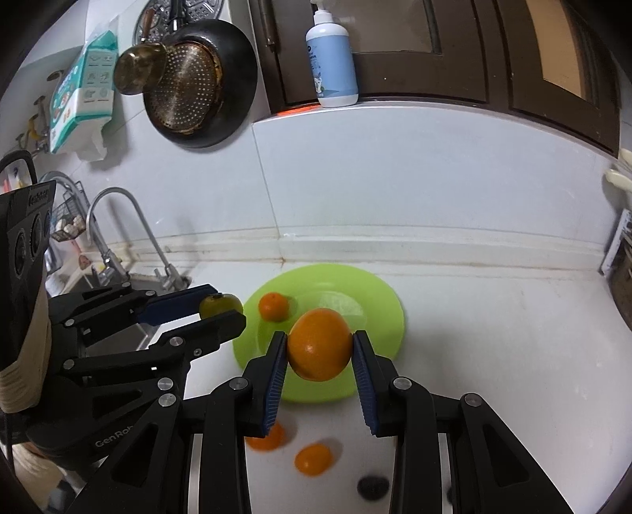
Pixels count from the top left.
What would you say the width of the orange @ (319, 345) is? 3 centimetres
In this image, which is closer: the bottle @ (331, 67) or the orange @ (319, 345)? The orange
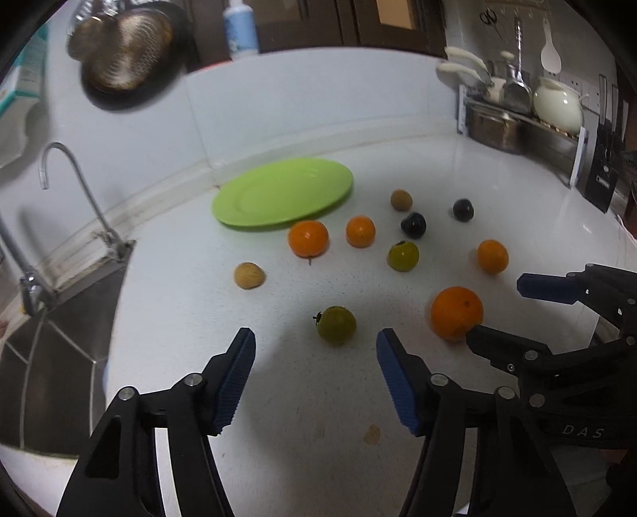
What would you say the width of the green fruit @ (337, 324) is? 3 centimetres
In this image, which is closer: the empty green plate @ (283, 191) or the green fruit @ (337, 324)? The green fruit
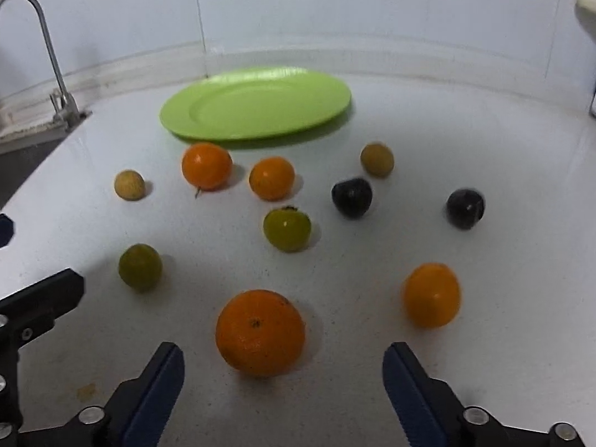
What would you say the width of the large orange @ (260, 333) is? 4 centimetres
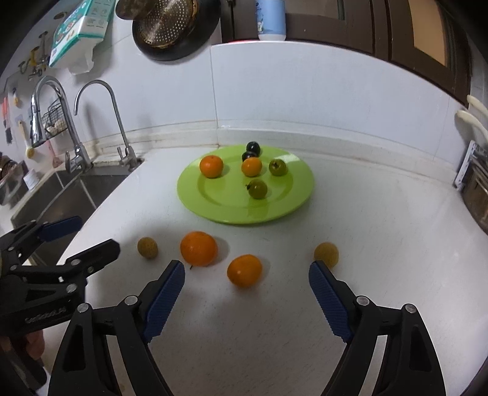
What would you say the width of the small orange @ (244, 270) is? 3 centimetres
